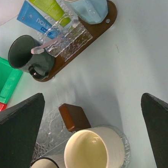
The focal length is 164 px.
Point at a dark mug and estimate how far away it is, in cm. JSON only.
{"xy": [23, 53], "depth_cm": 44.9}
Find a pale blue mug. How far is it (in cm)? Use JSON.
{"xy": [88, 2], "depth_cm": 34.1}
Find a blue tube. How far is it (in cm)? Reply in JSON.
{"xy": [32, 19], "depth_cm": 35.9}
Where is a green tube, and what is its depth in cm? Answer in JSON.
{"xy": [47, 0], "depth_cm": 35.5}
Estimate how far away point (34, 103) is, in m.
0.12
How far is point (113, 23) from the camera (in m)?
0.44
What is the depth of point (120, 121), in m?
0.36
